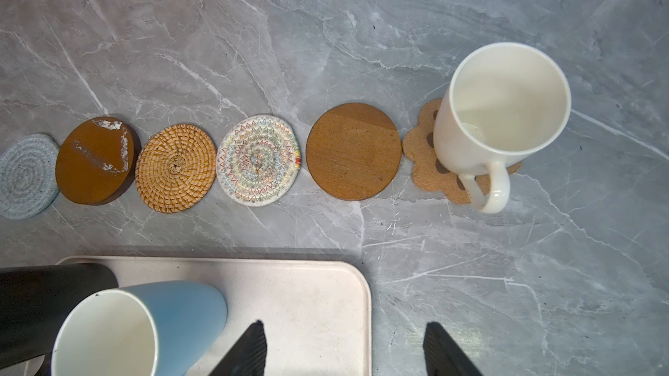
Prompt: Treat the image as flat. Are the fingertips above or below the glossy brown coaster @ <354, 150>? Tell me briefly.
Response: In the image, the fingertips are below the glossy brown coaster @ <354, 150>.

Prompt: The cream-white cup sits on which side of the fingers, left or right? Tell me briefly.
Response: Looks like right.

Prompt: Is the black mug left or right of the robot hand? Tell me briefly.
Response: Easy: left.

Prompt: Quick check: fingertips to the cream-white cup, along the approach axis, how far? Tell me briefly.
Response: Close to 7.0 inches.

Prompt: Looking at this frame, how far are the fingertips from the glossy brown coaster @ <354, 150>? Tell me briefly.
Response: Estimated at 8.4 inches.

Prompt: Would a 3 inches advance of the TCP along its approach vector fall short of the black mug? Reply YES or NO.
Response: YES

